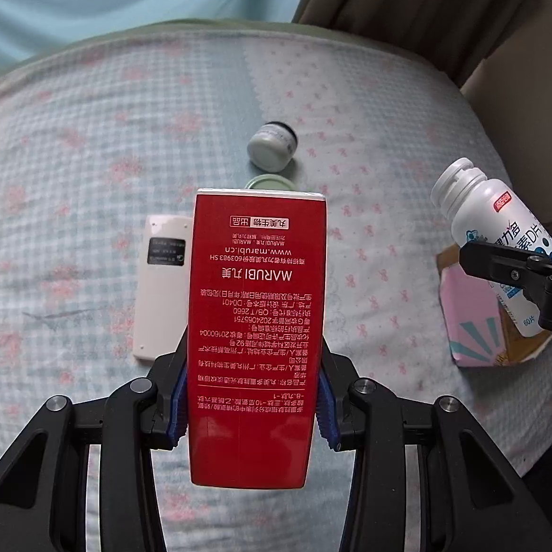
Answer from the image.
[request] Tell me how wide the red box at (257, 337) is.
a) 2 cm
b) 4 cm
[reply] b
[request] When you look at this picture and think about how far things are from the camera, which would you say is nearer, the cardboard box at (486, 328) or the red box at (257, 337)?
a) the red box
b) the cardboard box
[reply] a
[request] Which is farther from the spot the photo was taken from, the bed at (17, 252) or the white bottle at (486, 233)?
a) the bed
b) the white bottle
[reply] a
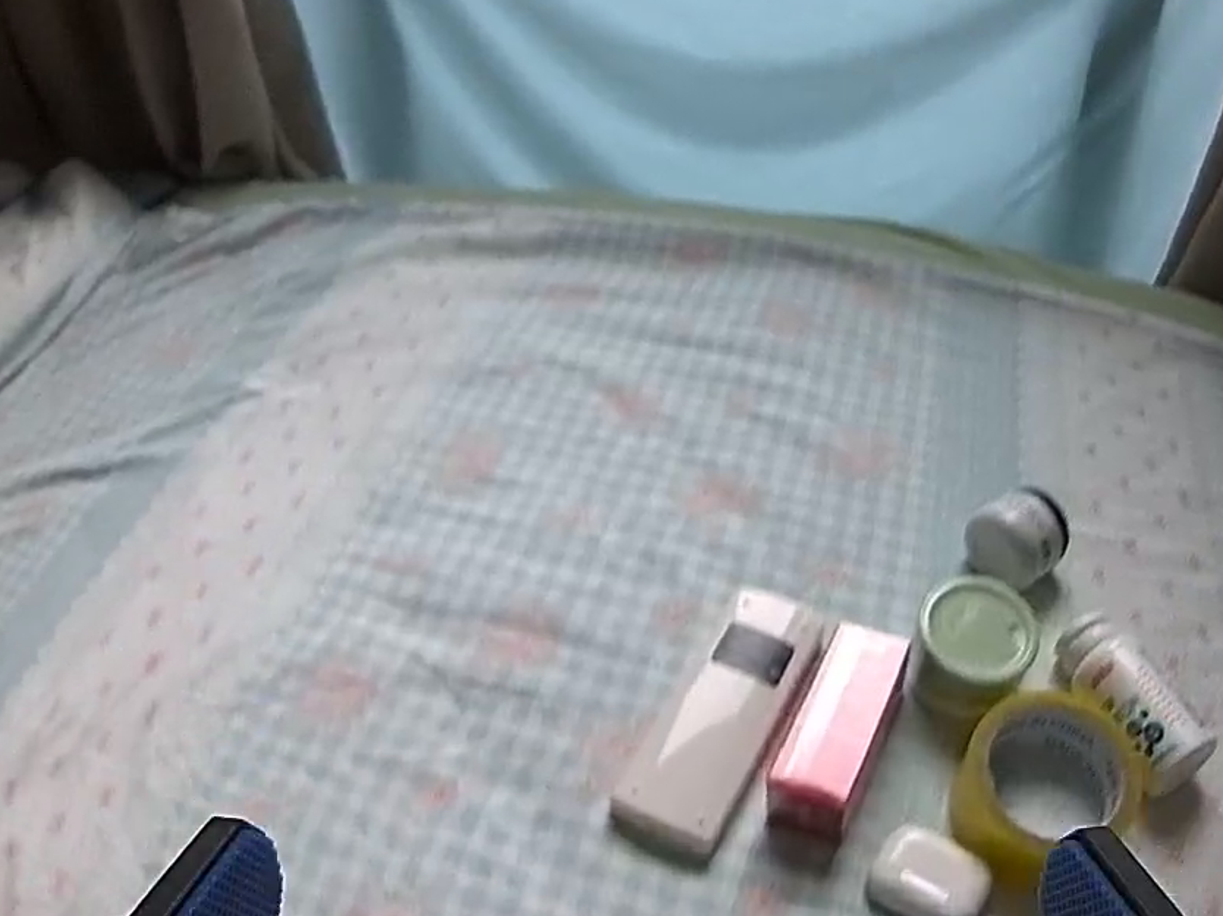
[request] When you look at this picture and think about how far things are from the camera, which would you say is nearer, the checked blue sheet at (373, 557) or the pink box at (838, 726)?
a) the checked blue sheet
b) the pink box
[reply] b
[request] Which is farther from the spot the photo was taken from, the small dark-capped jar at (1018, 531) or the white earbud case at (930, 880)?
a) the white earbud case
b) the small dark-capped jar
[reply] b
